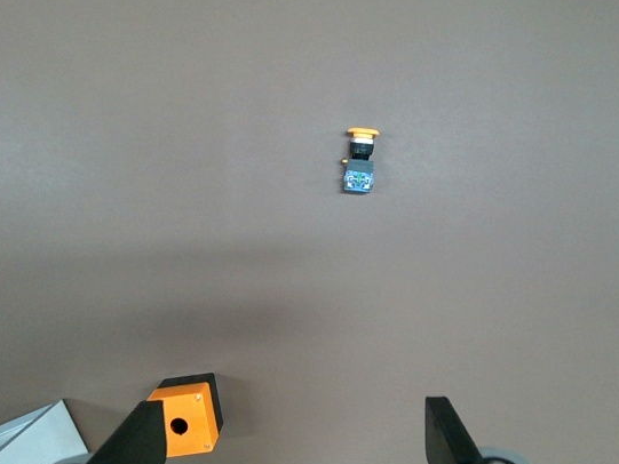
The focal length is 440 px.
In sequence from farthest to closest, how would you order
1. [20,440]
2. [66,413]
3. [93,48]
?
[66,413]
[93,48]
[20,440]

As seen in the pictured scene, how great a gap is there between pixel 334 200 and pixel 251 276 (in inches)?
5.73

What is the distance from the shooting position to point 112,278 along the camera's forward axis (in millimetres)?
582

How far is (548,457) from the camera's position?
58.8cm

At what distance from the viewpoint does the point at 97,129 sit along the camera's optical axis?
565 millimetres

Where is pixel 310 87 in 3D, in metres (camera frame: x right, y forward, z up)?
(0.002, 0.553, 0.179)

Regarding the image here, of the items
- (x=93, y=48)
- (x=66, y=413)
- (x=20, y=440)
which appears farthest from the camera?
(x=66, y=413)

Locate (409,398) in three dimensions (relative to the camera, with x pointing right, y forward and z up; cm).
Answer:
(13.5, 58.6, -22.5)

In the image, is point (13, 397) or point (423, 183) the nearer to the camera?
point (423, 183)

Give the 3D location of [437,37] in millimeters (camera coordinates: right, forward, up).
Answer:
(157, 542, 239)

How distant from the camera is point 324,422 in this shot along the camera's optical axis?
593mm

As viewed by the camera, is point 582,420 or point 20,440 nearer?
point 20,440

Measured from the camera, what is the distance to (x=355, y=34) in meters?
0.55

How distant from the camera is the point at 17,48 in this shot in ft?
1.83

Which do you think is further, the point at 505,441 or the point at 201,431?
the point at 505,441

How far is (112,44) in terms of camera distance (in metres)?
0.56

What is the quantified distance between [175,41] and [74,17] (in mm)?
125

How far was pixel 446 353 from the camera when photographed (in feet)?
1.90

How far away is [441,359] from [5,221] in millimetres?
596

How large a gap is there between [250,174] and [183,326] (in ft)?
0.72

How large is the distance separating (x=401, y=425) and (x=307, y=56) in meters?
0.50

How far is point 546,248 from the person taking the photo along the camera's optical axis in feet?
1.84

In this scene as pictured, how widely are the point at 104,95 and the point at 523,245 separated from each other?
1.849 feet
